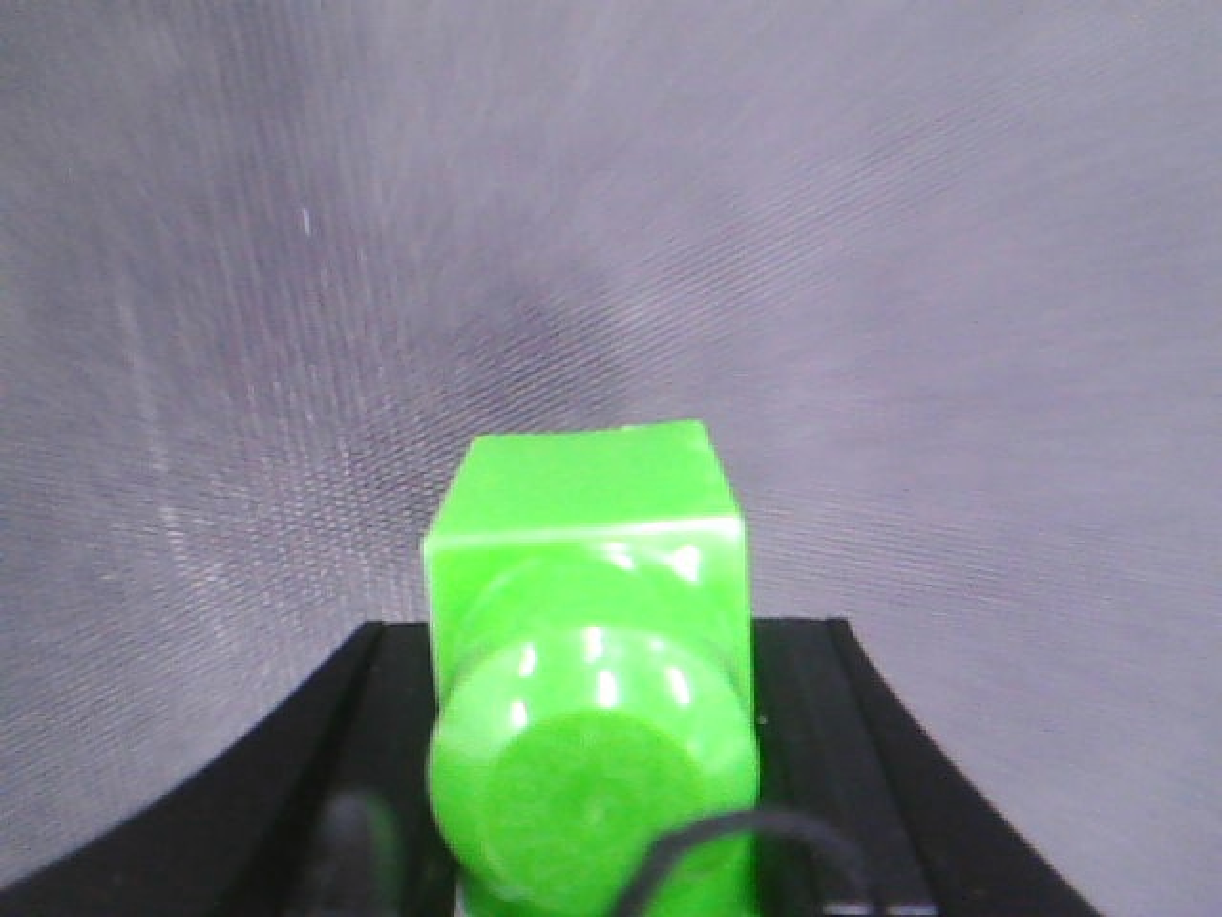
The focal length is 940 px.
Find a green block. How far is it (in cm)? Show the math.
Location: (587, 553)
Endpoints: (437, 679), (750, 662)
Span in the image = √((750 - 437)² + (679 - 662)²) = 313 px
Real span ≈ 2.9 cm
Depth = focal length × real span / span in the image = 940 × 2.9 / 313 = 8.7 cm
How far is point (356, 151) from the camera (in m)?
0.18
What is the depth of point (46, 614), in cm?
18.9
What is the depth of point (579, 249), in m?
0.19
